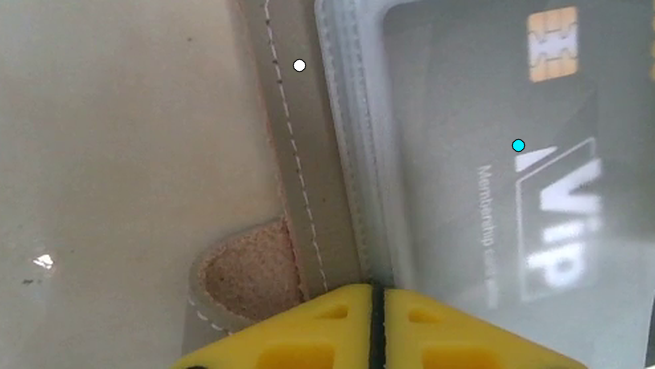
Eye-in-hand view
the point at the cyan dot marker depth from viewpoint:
8.6 cm
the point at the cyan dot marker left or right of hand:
Right
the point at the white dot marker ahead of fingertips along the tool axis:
0.7 cm
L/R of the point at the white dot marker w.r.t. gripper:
Left
